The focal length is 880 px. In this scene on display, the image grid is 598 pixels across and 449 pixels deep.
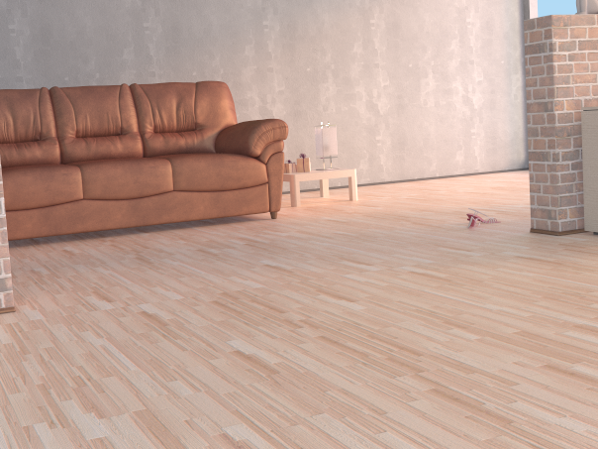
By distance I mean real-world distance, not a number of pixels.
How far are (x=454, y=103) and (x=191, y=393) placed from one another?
21.9 feet

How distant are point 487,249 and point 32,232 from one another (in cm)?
263

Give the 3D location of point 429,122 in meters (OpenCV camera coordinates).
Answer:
(1.22, -0.96, 8.25)

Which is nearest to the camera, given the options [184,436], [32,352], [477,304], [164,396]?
[184,436]

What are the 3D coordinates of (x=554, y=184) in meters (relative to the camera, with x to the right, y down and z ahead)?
(1.24, -0.19, 4.29)

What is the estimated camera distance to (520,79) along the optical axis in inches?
341

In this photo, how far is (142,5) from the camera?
6.99 meters

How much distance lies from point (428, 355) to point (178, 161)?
3.38 m

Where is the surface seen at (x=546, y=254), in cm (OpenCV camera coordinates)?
(106, 13, 380)

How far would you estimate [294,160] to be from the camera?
25.2 ft

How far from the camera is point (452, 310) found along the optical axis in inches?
112

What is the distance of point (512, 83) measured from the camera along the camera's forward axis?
8.63m

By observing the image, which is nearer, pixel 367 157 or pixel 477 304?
pixel 477 304

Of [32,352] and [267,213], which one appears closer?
[32,352]

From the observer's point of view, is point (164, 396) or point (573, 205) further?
point (573, 205)

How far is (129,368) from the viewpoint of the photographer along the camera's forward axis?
237cm

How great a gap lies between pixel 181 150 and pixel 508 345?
398 centimetres

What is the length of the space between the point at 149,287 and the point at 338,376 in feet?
5.02

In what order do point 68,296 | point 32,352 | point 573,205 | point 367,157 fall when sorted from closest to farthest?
point 32,352
point 68,296
point 573,205
point 367,157

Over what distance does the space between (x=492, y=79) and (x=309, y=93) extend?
1.98 meters

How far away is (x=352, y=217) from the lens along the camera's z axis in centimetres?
558

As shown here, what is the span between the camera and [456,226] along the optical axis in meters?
4.86

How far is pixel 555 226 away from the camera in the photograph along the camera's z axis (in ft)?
14.1
